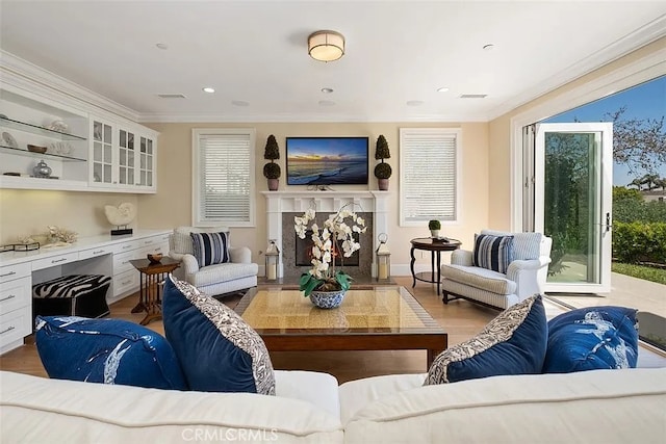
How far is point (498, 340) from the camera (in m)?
0.838
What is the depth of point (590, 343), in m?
0.903
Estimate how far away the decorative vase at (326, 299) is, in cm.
235.8
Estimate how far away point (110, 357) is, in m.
0.839
